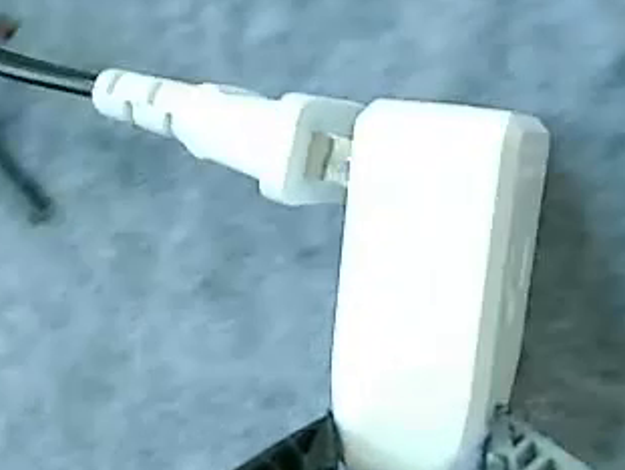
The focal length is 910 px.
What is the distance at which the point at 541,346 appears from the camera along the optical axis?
5.75 inches

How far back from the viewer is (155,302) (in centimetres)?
18.2

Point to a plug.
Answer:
(266, 143)

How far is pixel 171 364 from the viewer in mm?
180

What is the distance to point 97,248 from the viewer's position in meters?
0.19

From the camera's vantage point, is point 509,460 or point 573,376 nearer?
point 509,460

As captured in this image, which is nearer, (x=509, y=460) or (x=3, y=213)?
(x=509, y=460)

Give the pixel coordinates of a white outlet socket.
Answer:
[435,282]

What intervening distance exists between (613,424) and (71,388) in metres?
0.11

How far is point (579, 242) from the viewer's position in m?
0.14

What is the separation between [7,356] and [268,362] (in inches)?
2.49

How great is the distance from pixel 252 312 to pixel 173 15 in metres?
0.06

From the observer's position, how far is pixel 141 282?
0.602 ft

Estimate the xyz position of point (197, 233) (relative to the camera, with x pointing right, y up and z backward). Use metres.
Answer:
(-0.022, 0.000, -0.177)

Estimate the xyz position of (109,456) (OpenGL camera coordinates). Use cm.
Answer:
(-4.1, -4.5, -18.7)

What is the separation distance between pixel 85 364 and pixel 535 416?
94mm

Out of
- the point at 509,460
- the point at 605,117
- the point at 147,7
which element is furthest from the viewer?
the point at 147,7

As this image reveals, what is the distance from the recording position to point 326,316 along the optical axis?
16.5 cm

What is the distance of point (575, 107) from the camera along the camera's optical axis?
144mm
